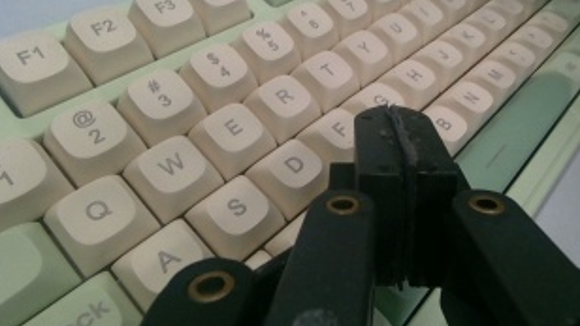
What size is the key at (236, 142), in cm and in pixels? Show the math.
Actual span ≈ 1.8 cm
Opposite edges: (212, 114), (253, 163)
Span in pixels = √((253 − 212)² + (163 − 114)²) = 64 px
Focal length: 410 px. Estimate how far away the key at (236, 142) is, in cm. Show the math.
Distance from the camera = focal length × actual span / span in pixels = 410 × 1.8 / 64 = 11.5 cm
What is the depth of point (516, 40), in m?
0.17
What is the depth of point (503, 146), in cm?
13.3
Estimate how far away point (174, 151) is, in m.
0.10
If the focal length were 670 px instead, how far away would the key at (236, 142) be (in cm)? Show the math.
Distance from the camera = focal length × actual span / span in pixels = 670 × 1.8 / 64 = 18.8 cm
